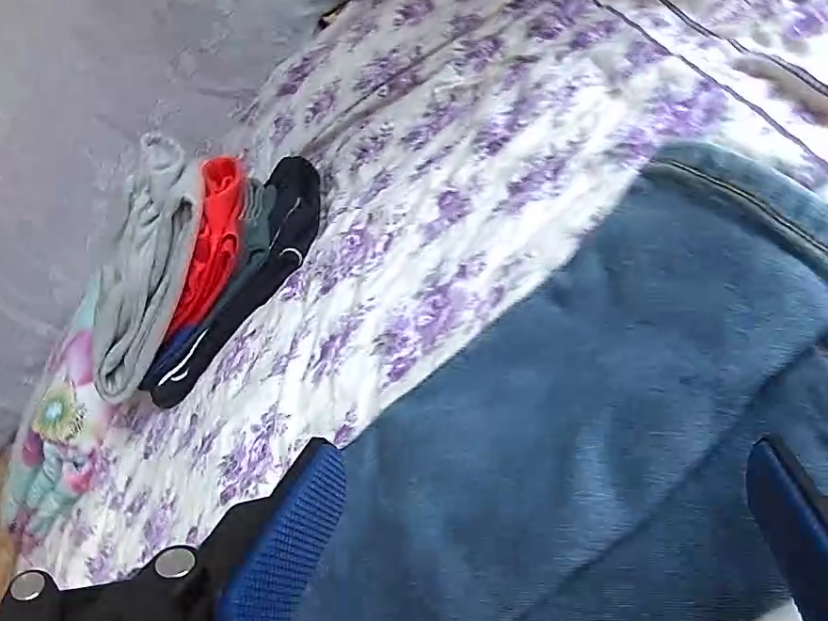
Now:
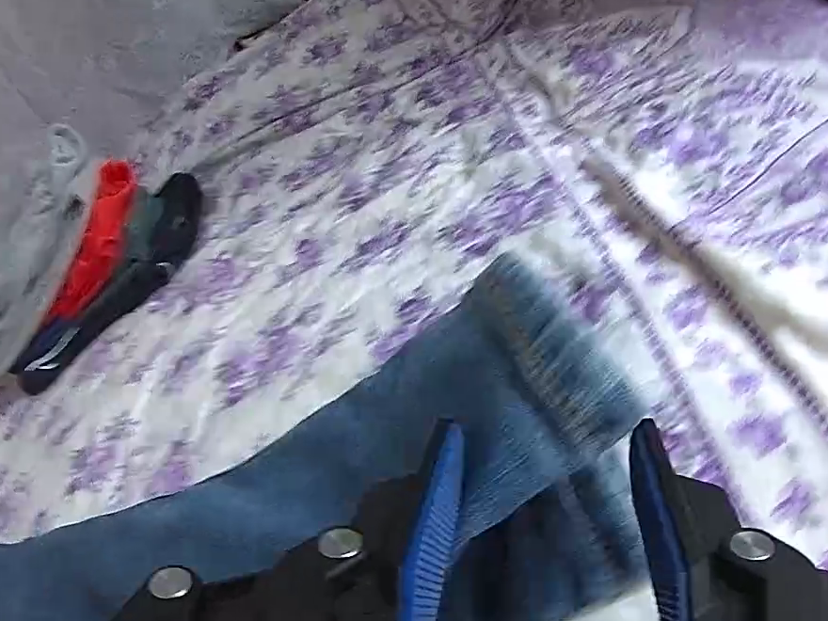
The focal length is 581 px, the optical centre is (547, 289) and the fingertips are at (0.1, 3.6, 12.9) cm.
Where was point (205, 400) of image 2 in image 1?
[366, 377]
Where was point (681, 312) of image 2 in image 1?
out of view
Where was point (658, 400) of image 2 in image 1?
out of view
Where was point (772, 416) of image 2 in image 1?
out of view
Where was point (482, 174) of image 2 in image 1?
[630, 91]
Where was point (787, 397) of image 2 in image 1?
out of view
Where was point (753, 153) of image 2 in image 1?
out of view
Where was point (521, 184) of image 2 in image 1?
[680, 93]
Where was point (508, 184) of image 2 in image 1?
[665, 95]
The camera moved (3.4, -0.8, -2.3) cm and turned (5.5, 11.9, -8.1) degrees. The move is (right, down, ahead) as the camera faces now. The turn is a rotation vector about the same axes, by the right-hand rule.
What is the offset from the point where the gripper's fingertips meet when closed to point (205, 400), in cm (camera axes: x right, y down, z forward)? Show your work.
In image 1: (366, 377)
Lens distortion: too large to triangulate
Estimated depth ≈ 28.2 cm
Right of the camera ≈ -19.3 cm
Down from the camera ≈ 6.3 cm
Offset = (right, down, depth) - fingertips = (-19.3, 6.3, 28.2) - (0.1, 3.6, 12.9) = (-19.4, 2.7, 15.3) cm
Between the fingers? no
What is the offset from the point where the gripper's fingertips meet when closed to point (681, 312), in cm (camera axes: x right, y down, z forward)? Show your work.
In image 1: out of view, so can't triangulate
Estimated depth ≈ 20.2 cm
Right of the camera = (x - centre x) × depth / focal length = (681 - 547) × 20.2 / 581 = 4.7 cm
Down from the camera = (y - centre y) × depth / focal length = (312 - 289) × 20.2 / 581 = 0.8 cm
Offset = (right, down, depth) - fingertips = (4.7, 0.8, 20.2) - (0.1, 3.6, 12.9) = (4.6, -2.8, 7.3) cm
Between the fingers? no
